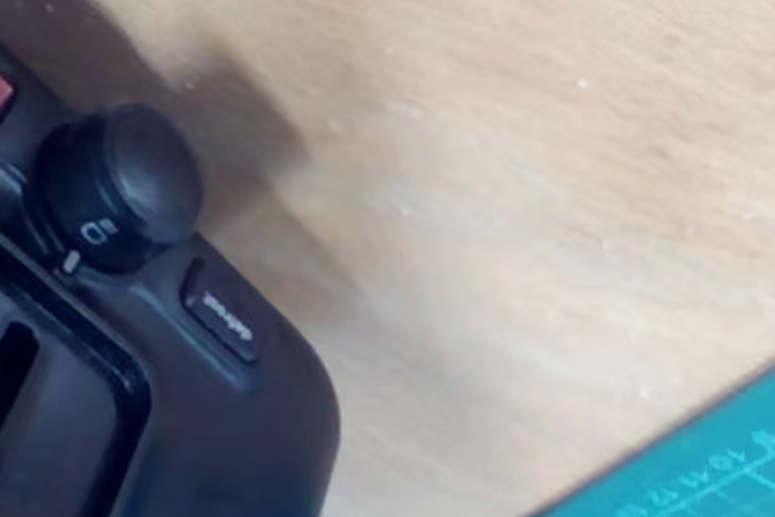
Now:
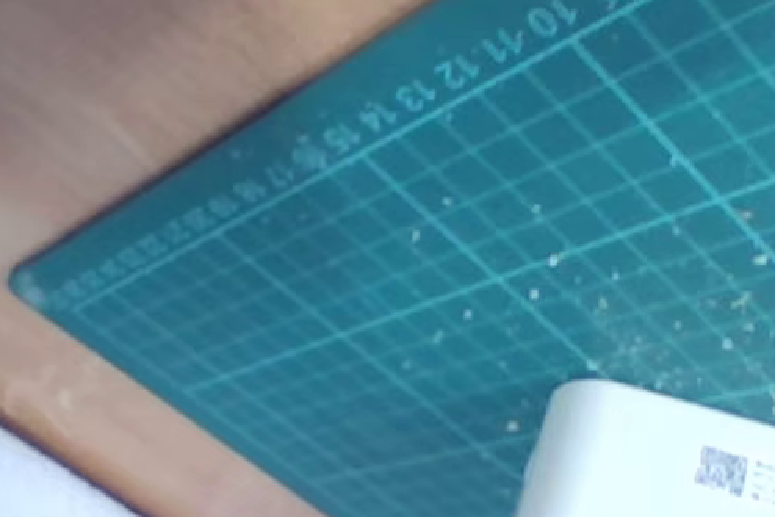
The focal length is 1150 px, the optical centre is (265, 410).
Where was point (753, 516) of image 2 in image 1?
out of view
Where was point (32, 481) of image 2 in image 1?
out of view
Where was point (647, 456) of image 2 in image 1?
out of view
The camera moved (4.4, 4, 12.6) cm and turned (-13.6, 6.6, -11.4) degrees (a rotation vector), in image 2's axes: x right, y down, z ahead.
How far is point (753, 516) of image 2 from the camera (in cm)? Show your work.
Match in image 1: out of view, so can't triangulate
Estimated depth ≈ 36.1 cm
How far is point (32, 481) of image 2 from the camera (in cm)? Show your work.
Match in image 1: out of view, so can't triangulate
Estimated depth ≈ 63.1 cm
